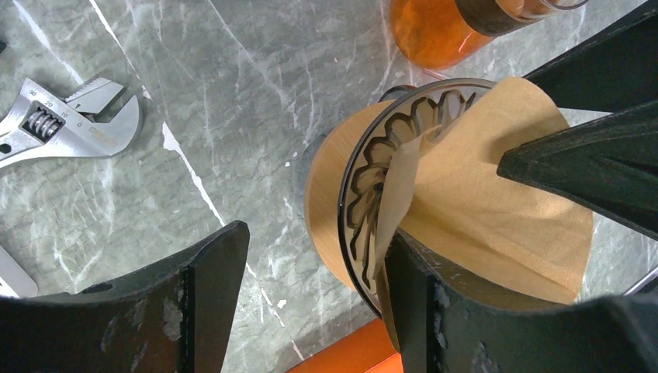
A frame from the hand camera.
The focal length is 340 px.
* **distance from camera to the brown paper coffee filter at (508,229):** 0.15 m
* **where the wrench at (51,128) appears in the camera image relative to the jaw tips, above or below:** above
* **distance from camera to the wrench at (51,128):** 0.22 m
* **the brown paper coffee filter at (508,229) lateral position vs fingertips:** 0.09 m right
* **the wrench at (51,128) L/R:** left
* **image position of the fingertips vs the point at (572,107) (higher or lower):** lower
